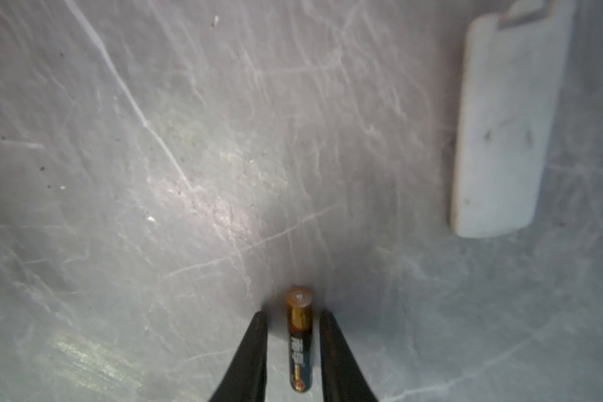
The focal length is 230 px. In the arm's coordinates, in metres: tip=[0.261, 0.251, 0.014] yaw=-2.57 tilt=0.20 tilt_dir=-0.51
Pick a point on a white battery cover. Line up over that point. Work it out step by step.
White battery cover: at (505, 121)
Where the gripper would land: (294, 323)
Offset right in the image ≈ 0.061 m
Offset up in the image ≈ 0.076 m
Image right, in the arm's axes = (cos(yaw), sin(yaw)) = (cos(-2.57), sin(-2.57)) = (-0.841, -0.541)
Image up, in the arm's axes = (-sin(yaw), cos(yaw)) = (0.541, -0.841)
Move = offset right · image right + offset up · image up = 0.061 · (-0.841, -0.541) + 0.076 · (0.541, -0.841) = (-0.010, -0.097) m
Target = tip + move = (0.261, 0.251) + (-0.010, -0.097) = (0.251, 0.154) m
Length of the move = √((-0.010)² + (-0.097)²) = 0.098 m
Already lined up (within 0.02 m)? 0.098 ≥ 0.02, so no
